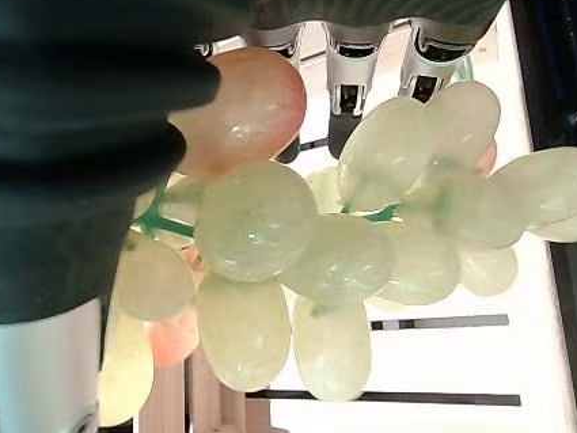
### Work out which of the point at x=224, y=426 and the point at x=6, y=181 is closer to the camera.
The point at x=6, y=181 is nearer the lens.

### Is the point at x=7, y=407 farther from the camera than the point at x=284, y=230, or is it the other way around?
The point at x=284, y=230 lies farther out.

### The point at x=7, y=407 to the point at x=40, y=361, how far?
roughly 8 mm

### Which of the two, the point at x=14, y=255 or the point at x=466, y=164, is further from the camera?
The more distant is the point at x=466, y=164.

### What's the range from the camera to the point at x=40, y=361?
Its depth is about 58 mm.

